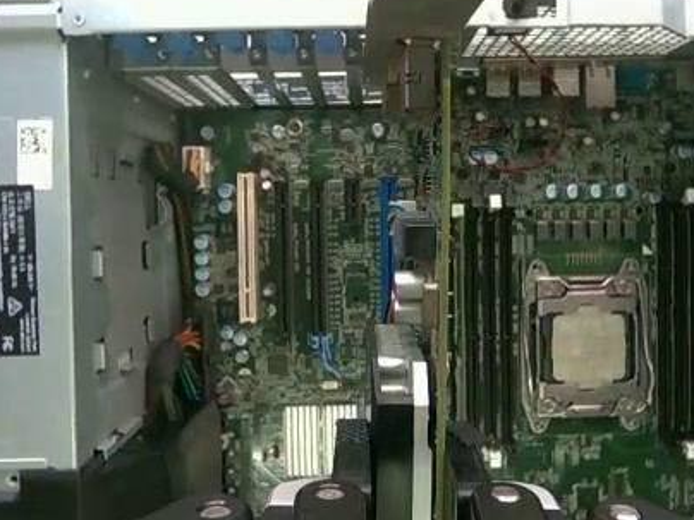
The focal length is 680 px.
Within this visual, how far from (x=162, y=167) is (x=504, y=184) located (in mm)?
193

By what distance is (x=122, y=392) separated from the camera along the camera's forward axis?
12.22 inches

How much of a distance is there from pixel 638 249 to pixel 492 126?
4.49 inches

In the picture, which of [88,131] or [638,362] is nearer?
[88,131]

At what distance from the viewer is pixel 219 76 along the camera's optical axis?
0.999 ft

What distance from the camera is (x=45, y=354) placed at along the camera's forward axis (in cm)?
25.9

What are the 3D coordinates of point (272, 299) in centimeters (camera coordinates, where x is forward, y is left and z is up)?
(40.1, 4.4, -2.3)

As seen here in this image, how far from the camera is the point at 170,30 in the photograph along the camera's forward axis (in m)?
0.248

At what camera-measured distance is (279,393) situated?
405 mm

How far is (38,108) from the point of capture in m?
0.253

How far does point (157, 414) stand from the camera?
0.337 meters

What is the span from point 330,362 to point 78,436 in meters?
0.167

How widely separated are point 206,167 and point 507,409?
223 millimetres

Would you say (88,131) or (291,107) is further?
(291,107)

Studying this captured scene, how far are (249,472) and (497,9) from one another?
0.296 meters

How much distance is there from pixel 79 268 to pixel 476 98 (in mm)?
239

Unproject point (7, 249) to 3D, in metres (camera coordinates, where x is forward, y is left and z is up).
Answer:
(0.257, 0.127, 0.004)

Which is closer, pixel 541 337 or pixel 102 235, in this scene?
pixel 102 235

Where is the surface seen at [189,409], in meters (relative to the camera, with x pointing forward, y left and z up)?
(0.360, 0.082, -0.078)

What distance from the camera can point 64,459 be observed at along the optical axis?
0.262m

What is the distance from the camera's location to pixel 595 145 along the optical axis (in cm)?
39.2
